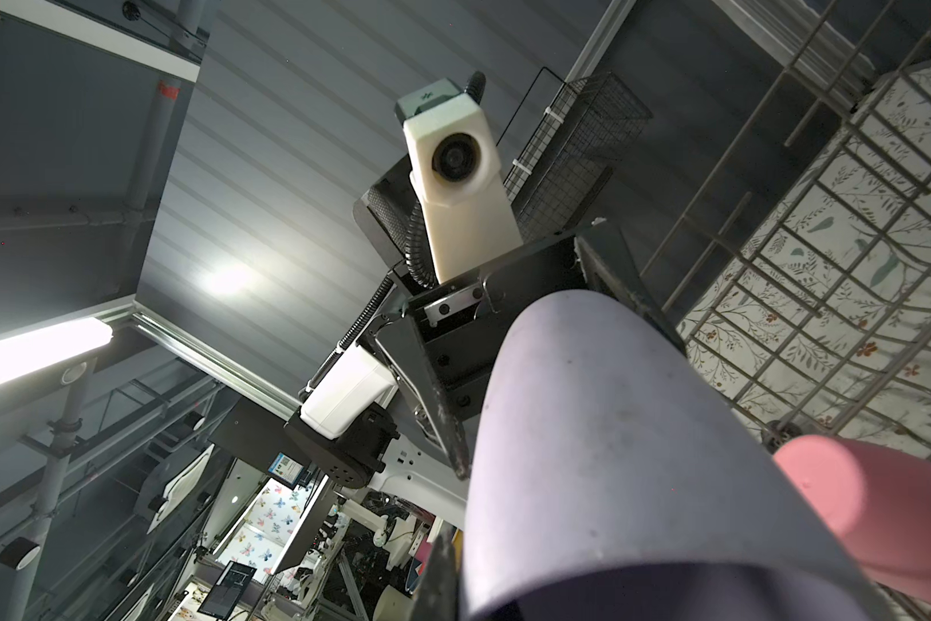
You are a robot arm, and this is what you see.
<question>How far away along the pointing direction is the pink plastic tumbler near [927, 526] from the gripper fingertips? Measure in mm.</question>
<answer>Still 79 millimeters.</answer>
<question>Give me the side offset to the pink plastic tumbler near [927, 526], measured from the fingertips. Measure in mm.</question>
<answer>239 millimeters to the right, roughly.</answer>
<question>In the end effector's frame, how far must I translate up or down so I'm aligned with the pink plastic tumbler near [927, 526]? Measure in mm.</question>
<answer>It's 85 millimeters down.</answer>
